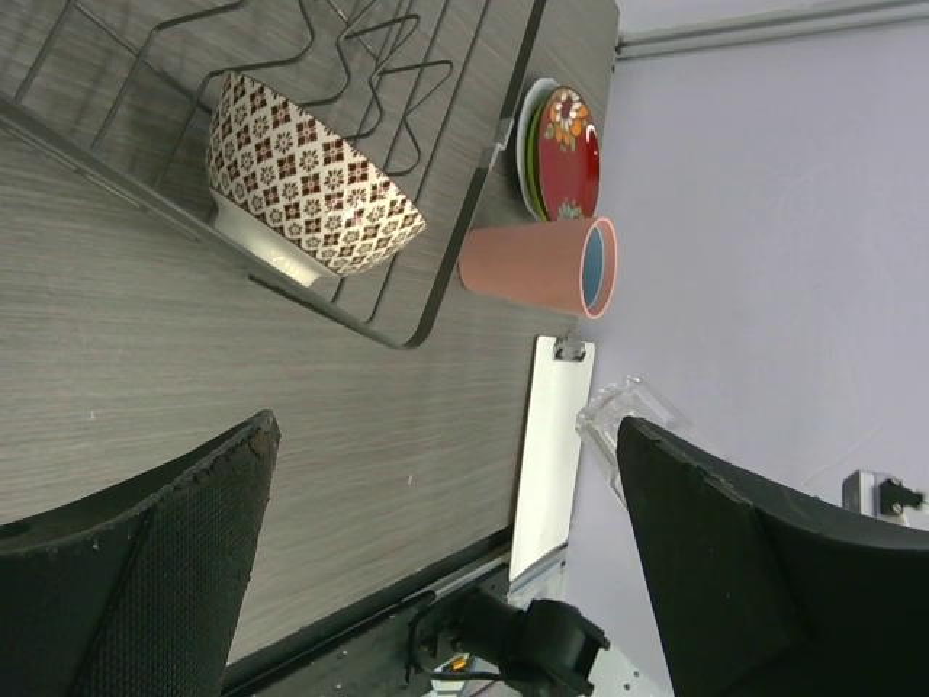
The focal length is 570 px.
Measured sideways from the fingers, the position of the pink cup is 2.7 inches to the right.
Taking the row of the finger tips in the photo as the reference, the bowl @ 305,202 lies above it.
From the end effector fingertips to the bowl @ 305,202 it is 5.4 inches.
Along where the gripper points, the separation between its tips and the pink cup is 10.9 inches.
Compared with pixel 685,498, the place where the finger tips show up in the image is higher.
